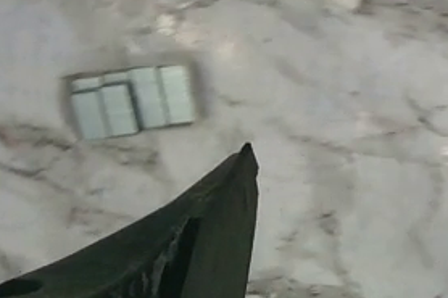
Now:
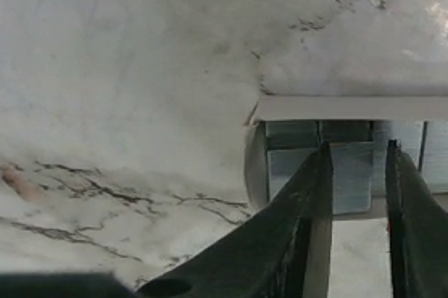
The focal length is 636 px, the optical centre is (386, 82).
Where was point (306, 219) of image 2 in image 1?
on the gripper
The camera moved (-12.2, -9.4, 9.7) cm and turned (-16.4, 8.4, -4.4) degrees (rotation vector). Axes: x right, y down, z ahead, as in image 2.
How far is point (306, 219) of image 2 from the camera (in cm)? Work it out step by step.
Match in image 1: it moves with the camera, so can't triangulate
Depth by eye ≈ 10.1 cm
